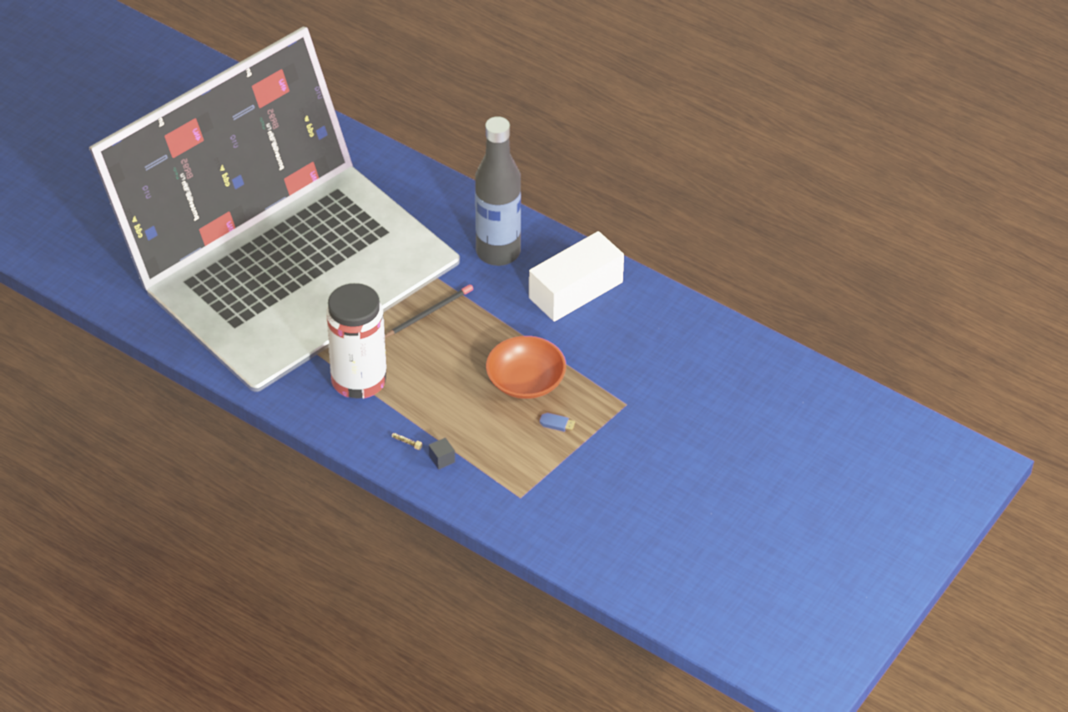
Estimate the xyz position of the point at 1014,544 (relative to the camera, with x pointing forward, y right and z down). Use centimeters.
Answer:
(393.7, 72.7, 28.5)

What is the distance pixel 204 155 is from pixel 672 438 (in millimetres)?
727

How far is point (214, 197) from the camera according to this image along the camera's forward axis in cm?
346.2

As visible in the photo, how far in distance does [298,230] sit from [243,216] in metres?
0.076

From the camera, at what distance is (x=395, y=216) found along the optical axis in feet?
11.569

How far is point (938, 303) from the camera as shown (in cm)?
426.3

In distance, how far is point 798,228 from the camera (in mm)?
4374

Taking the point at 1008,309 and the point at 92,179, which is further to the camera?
the point at 1008,309

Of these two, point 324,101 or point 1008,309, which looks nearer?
point 324,101

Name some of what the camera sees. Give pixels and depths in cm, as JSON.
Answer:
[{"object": "jar", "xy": [356, 340], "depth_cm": 323.5}, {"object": "plug", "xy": [556, 422], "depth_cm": 329.2}]

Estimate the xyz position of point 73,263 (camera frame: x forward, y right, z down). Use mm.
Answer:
(3481, -617, -125)

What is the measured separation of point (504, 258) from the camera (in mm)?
3473

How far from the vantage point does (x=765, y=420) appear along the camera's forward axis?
330.7 cm

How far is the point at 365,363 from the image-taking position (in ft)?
10.733

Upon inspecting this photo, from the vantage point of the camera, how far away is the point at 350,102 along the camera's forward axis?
4.570 m

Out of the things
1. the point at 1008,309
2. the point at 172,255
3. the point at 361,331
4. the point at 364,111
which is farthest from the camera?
the point at 364,111

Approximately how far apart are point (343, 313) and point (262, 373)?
7.14 inches

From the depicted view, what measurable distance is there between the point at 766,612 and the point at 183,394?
1.335 metres
